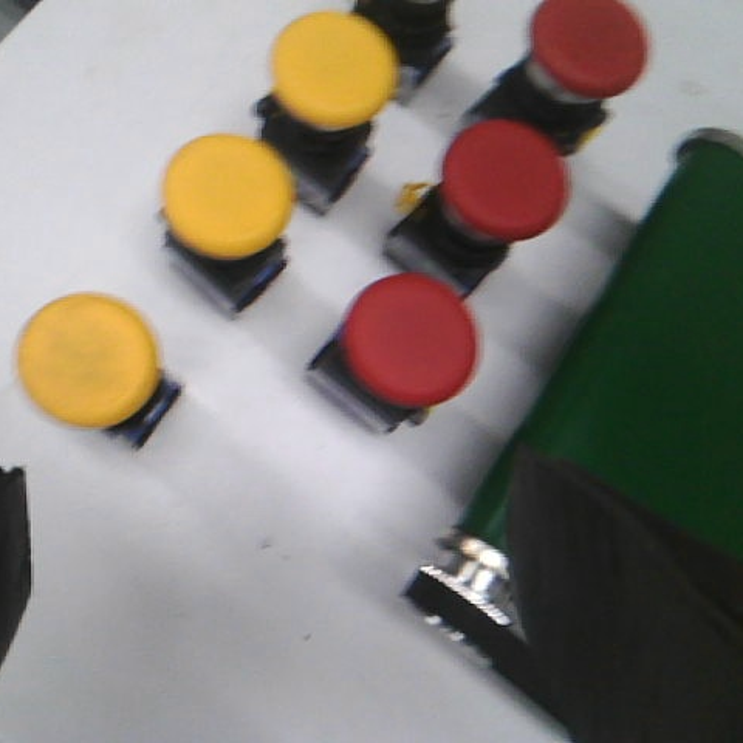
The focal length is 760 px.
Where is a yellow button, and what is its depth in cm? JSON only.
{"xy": [226, 181], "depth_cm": 21.9}
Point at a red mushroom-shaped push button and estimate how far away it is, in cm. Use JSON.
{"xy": [505, 184], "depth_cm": 22.3}
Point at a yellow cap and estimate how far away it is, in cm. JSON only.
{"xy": [89, 356], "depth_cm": 20.4}
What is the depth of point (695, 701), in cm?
7.2
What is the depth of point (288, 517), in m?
0.270
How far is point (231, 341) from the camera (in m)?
0.284
